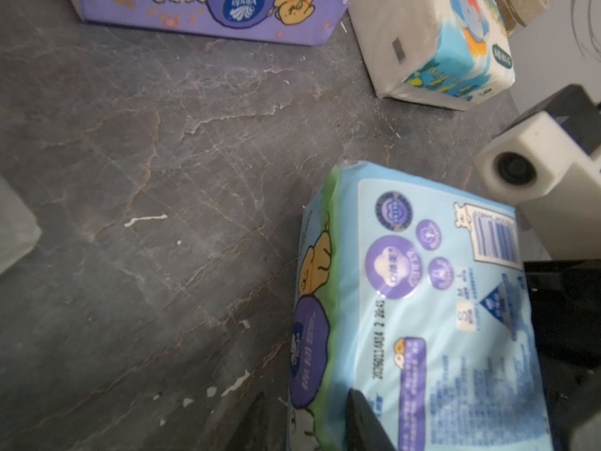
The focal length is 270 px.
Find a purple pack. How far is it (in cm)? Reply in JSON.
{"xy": [273, 21], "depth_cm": 14.7}
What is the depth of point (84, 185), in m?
0.102
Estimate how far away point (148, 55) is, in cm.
12.5
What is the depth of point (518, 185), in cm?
14.1
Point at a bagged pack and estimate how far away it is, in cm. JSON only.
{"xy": [414, 313], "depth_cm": 10.4}
